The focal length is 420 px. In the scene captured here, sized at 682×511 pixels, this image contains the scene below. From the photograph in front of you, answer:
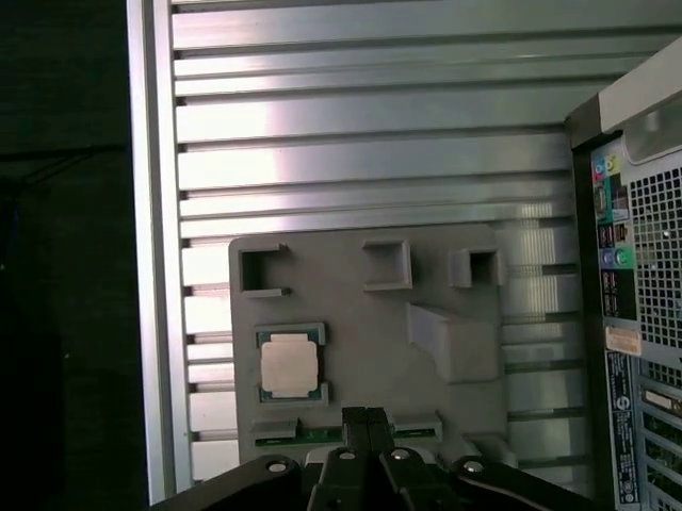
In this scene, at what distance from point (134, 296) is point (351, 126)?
3.382 feet

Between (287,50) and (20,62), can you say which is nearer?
(287,50)

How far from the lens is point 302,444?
0.311 metres

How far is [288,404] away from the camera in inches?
12.87

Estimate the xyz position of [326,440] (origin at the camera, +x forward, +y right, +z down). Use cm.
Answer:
(31.8, -0.9, 13.6)

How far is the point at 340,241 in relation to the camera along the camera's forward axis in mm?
345

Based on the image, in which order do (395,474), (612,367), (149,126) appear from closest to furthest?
(395,474)
(612,367)
(149,126)

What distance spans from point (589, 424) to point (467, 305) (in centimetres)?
13.7

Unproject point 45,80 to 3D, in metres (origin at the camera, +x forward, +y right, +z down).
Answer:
(1.203, -0.845, -0.517)

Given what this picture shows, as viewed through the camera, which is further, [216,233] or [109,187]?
[109,187]

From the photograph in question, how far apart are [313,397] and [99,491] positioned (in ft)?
3.896

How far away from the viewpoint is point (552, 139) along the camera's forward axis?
353mm

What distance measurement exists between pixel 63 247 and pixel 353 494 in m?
1.350

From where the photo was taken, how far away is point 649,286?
0.281 meters

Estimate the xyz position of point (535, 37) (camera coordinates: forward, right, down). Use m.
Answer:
(0.356, 0.167, -0.189)

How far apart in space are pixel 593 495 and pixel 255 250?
33.9cm

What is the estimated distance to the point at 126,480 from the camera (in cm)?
116.5

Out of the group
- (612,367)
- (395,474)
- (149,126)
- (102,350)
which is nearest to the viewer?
(395,474)

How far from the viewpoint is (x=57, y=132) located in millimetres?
1195

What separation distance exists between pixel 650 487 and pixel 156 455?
0.389 meters

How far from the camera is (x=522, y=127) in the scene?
0.355m

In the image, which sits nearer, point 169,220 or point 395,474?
point 395,474

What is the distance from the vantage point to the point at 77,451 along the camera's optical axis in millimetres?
1162
